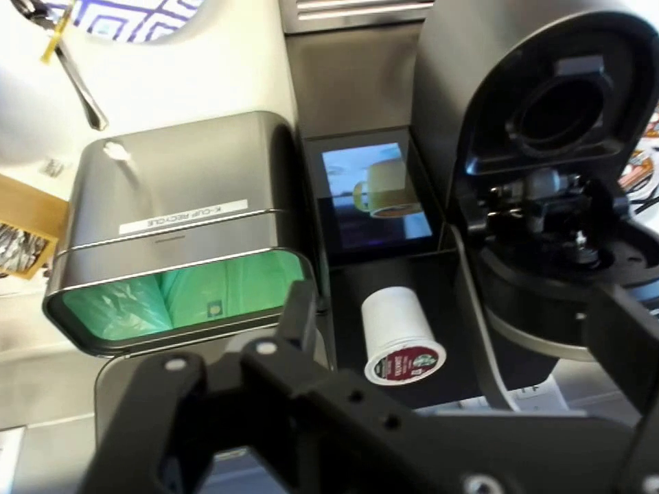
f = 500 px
From the camera, how far is the surface at (483,438)? No need to be exact.
=> About 88 millimeters
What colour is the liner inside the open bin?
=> Green
How much distance lies between the container seen at (398,322) and the surface at (474,350), point to point? No need to be exact.
=> About 53 millimeters
How far does the surface at (638,172) lie from the point of view of this shot? No need to be exact.
=> About 389 millimeters
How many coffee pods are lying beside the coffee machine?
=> There is one coffee pod.
Could you estimate how far the container seen at (398,322) is from the camera? No need to be exact.
=> About 296 millimeters
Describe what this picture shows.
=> A robot's gripper is above a counter with an open coffee machine, a small screen showing a mug, a coffee pod on its side and a metal recycling bin.
